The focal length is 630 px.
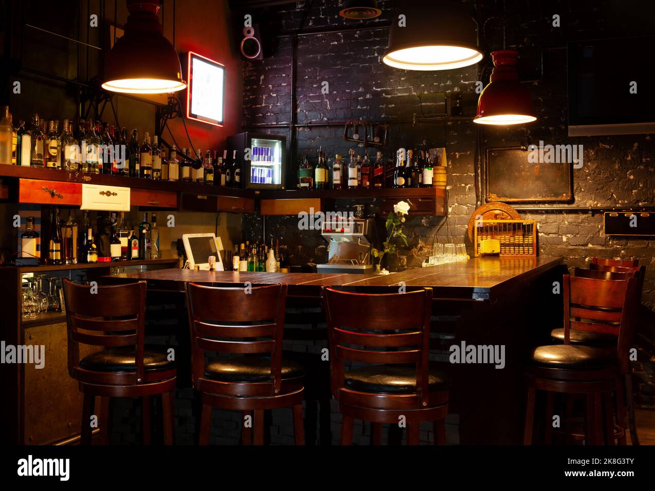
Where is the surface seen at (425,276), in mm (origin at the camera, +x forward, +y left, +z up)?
(3298, -510, -163)

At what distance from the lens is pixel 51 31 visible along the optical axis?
178 inches

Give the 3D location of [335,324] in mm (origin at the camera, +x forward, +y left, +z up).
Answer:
(2465, -30, -308)

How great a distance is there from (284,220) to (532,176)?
105 inches

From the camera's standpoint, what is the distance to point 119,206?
179 inches

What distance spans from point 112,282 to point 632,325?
104 inches

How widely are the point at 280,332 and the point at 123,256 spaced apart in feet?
8.51

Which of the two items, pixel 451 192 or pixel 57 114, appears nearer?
pixel 57 114

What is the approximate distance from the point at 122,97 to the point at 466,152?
3.29 metres

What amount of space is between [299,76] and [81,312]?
4.85 metres

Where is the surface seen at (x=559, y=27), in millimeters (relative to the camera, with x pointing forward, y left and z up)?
(5948, -2183, 2049)

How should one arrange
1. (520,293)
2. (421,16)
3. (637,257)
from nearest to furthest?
(421,16)
(520,293)
(637,257)

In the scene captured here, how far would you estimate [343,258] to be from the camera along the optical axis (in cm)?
640

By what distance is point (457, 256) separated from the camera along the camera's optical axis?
5.84 m

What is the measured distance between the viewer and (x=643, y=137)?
5.67 meters

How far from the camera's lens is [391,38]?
3.02m

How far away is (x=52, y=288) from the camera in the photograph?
14.1 feet

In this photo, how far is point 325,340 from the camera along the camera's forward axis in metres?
3.08

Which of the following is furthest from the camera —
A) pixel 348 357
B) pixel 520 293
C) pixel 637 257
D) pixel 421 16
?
pixel 637 257

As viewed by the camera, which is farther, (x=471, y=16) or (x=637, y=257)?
(x=637, y=257)

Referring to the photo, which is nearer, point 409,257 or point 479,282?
point 479,282

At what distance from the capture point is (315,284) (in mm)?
2908

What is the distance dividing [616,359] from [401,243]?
3635 mm
